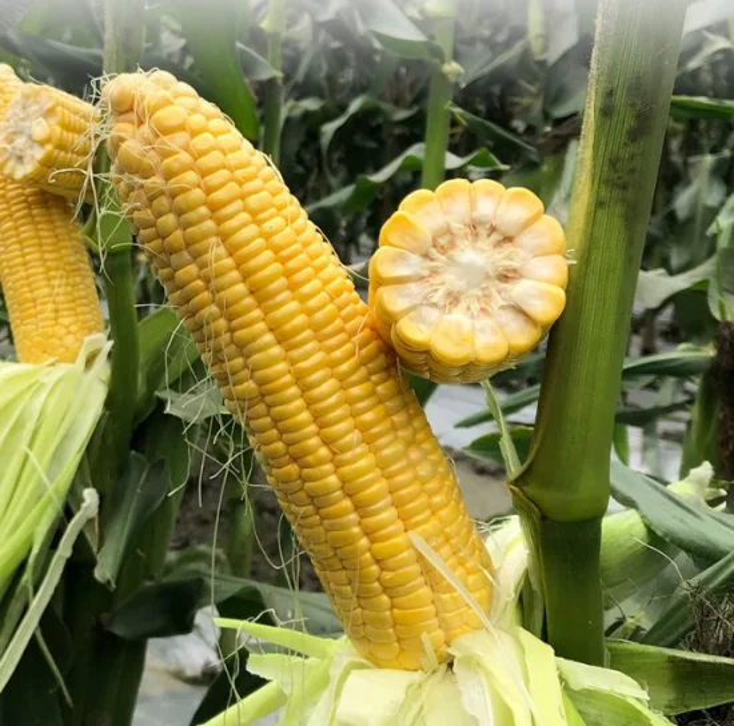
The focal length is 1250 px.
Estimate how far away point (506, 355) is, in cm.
32.9
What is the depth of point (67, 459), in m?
0.482
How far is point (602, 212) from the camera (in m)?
0.326
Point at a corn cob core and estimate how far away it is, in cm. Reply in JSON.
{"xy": [299, 369], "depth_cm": 33.7}
